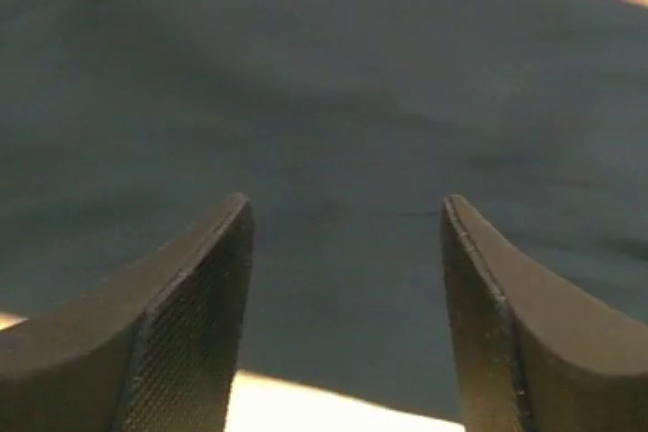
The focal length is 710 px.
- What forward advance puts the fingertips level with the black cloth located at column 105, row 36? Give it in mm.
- about 115 mm
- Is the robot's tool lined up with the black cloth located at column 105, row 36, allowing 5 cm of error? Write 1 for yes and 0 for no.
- 0
